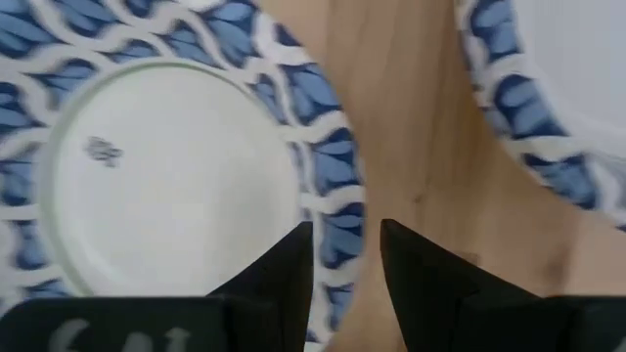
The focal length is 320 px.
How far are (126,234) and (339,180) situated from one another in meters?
0.12

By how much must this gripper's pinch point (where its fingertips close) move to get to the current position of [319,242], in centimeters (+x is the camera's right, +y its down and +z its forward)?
(-0.9, 0.5, 1.2)

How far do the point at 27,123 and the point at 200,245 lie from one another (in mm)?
99

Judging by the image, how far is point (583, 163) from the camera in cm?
9.9

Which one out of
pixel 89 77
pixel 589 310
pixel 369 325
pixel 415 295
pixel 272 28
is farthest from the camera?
pixel 369 325

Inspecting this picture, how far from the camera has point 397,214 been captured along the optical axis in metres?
0.15

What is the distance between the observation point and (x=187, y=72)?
5.78 inches

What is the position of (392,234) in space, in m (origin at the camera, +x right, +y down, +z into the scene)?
(0.022, 0.016, 0.092)

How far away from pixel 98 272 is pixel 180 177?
7.0 cm

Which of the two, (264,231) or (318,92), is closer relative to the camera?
(318,92)

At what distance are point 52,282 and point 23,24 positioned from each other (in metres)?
0.12

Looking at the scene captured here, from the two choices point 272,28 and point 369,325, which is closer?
point 272,28

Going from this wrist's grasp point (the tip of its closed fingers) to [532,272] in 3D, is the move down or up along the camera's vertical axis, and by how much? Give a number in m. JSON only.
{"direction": "down", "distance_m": 0.027}

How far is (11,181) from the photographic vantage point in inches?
6.11

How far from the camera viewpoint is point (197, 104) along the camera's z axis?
154 mm

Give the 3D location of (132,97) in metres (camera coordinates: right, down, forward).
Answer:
(-0.090, -0.040, 0.154)

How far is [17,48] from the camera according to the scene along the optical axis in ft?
0.39

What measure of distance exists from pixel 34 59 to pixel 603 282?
27.2 centimetres

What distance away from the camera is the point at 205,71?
5.66 inches

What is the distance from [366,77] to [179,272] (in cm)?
13.6

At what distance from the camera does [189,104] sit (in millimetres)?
154

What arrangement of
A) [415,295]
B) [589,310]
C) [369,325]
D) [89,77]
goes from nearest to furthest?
[589,310], [415,295], [89,77], [369,325]

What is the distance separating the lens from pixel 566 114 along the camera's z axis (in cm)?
10.1

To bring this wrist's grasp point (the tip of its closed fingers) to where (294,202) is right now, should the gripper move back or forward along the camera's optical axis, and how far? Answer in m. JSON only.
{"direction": "forward", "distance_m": 0.040}

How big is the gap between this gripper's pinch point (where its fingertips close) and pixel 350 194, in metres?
0.01

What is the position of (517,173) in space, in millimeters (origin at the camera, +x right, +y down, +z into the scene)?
(96, -3, 149)
